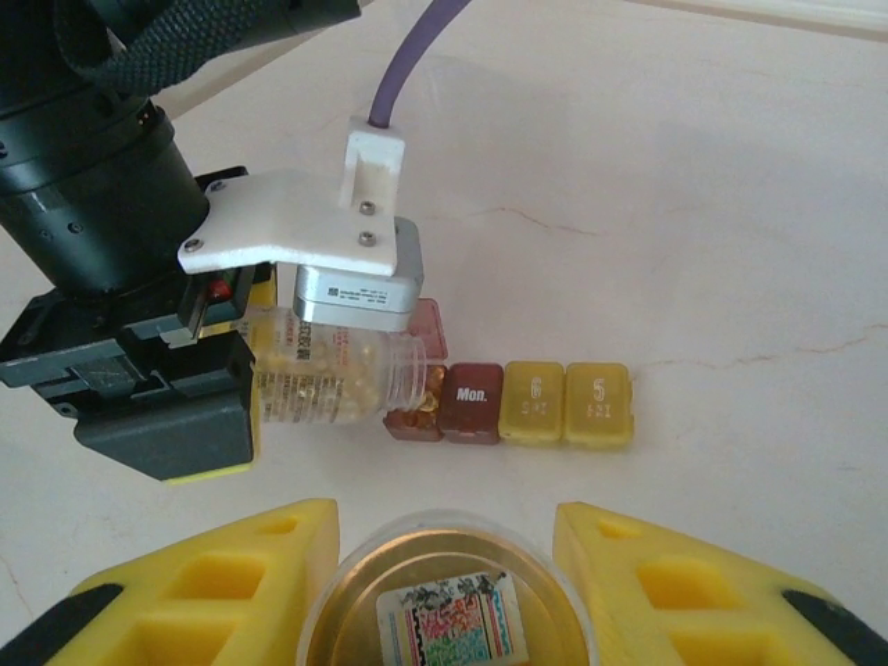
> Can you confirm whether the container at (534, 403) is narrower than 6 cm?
yes
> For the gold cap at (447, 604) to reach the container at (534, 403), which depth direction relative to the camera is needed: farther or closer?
farther
